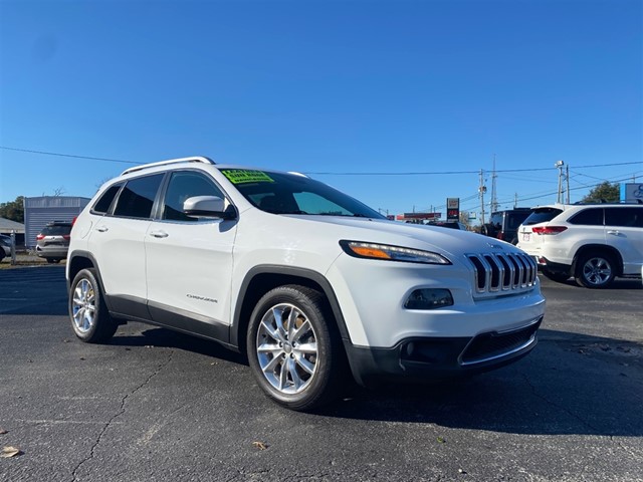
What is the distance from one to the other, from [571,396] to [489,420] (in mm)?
940

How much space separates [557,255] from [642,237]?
172cm

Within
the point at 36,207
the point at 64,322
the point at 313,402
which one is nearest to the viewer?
the point at 313,402

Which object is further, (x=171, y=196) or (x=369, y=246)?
(x=171, y=196)

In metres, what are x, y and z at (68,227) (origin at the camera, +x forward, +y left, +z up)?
(18.69, 9.49, 0.51)

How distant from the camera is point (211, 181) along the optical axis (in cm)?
423

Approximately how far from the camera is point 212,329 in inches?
153

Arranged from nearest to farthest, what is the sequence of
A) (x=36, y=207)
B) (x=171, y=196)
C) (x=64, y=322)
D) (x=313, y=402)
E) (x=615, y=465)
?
(x=615, y=465), (x=313, y=402), (x=171, y=196), (x=64, y=322), (x=36, y=207)

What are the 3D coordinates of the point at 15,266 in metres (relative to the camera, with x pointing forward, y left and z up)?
(18.22, 11.20, -0.94)

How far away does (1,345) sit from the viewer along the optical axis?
5.33 m

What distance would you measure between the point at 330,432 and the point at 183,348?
2.53 metres

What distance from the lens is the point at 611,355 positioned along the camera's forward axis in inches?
198

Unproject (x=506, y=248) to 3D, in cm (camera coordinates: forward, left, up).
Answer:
(363, -135, -6)

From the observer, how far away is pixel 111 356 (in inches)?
192

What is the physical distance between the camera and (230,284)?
147 inches

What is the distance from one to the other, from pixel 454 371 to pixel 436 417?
580mm

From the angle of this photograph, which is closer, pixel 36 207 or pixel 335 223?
pixel 335 223

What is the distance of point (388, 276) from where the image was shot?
298cm

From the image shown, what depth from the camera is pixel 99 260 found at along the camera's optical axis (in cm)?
512

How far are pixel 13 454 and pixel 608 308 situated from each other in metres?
8.03

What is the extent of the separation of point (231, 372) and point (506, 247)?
2494mm

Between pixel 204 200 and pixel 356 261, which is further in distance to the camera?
pixel 204 200

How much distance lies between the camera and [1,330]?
20.0 ft
